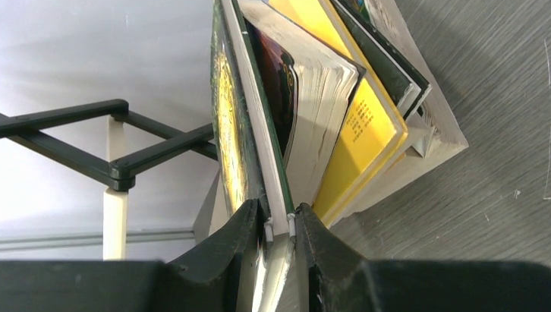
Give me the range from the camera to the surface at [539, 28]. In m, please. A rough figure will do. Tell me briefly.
It's 0.20 meters away.
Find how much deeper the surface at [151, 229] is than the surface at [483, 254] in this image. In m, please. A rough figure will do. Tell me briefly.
Roughly 0.74 meters farther from the camera.
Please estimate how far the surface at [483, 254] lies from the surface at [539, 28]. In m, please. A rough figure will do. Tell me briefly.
Estimated: 0.15 meters.
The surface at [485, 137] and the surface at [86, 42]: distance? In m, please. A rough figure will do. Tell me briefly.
About 0.51 meters apart.
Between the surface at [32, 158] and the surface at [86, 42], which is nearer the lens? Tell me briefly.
Going with the surface at [86, 42].
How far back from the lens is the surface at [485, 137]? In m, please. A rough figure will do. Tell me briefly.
0.22 meters, roughly.
